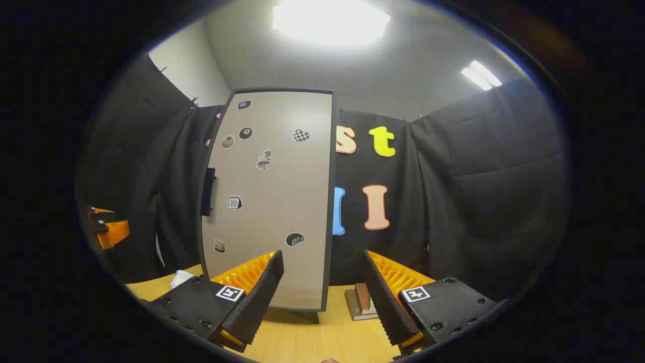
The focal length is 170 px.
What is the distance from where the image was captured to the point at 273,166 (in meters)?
0.408

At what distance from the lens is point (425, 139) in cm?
83.5

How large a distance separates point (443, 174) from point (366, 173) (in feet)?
1.605

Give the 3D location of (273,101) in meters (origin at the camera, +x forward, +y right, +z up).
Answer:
(0.448, -0.164, 0.317)

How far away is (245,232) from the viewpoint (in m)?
0.371

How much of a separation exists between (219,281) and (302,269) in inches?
13.38

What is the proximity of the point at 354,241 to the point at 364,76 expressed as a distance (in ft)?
7.029

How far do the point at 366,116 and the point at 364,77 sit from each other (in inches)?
45.84

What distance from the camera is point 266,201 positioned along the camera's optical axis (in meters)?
0.390

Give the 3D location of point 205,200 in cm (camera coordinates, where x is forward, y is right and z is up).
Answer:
(34.1, -31.0, -4.6)

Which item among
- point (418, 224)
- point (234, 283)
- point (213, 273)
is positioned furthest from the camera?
point (418, 224)

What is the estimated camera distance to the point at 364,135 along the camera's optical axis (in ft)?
3.474

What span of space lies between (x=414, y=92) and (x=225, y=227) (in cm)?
254.0

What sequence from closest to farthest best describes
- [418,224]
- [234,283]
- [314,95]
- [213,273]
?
[234,283] < [213,273] < [314,95] < [418,224]

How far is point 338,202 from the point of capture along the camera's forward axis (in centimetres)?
98.1

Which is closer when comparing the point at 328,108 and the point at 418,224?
the point at 328,108

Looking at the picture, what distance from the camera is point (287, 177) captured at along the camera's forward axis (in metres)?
0.405

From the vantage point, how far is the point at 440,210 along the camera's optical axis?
693mm

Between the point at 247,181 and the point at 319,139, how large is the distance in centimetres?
23.2

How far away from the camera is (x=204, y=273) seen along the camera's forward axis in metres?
0.327

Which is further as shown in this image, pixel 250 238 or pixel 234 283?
pixel 250 238

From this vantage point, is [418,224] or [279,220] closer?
[279,220]

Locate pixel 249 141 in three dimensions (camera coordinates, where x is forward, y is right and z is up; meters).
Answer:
(0.416, -0.215, 0.143)
